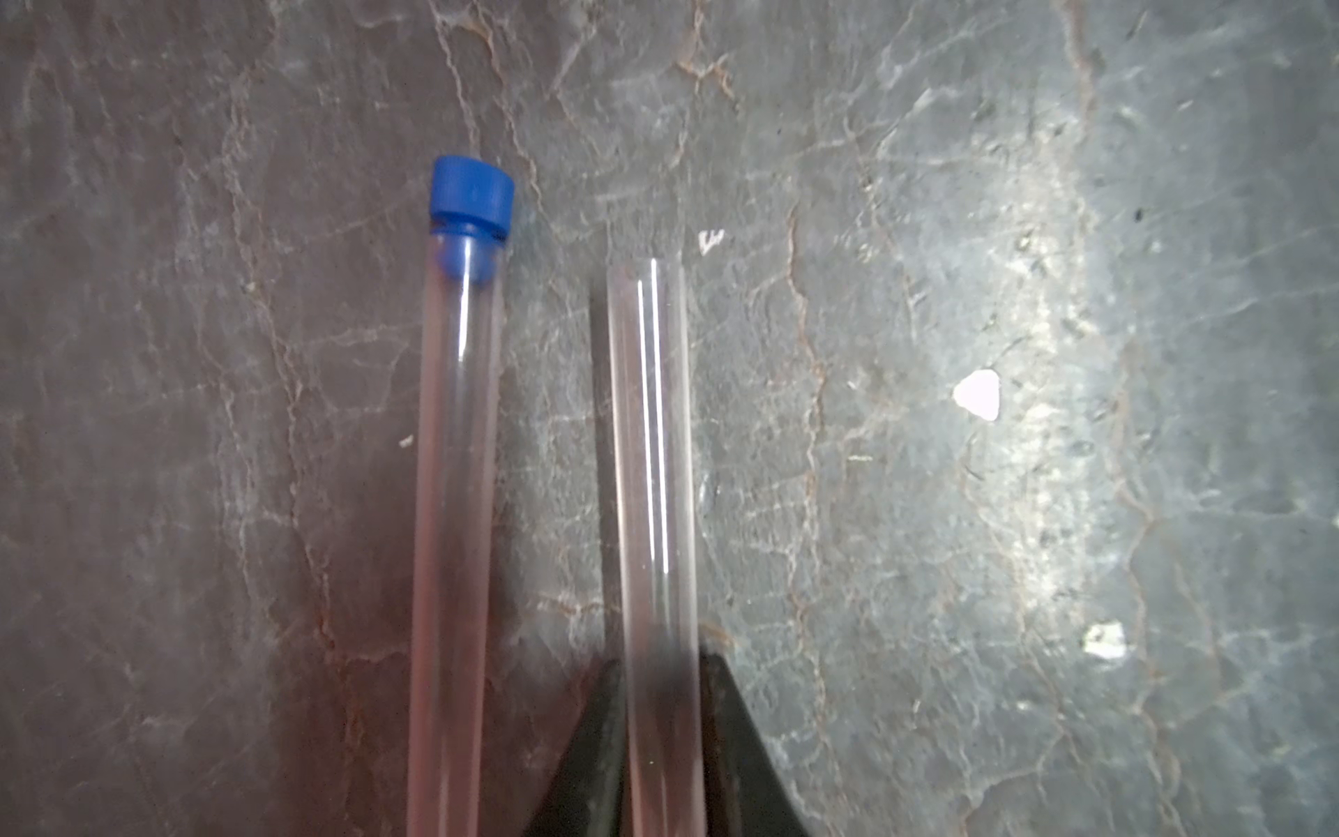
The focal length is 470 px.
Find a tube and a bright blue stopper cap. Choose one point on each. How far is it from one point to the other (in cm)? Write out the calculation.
Tube: at (648, 321), depth ~ 9.8 cm
Bright blue stopper cap: at (471, 187), depth ~ 9.1 cm
Difference across the image ~ 4.1 cm
Depth difference = 9.8 - 9.1 = 0.7 cm
Distance = sqrt(difference across the image**2 + depth difference**2) = sqrt(4.1**2 + 0.7**2) = 4.2 cm
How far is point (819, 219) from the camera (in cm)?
9.4
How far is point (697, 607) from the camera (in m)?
0.10
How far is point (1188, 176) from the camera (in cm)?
8.5
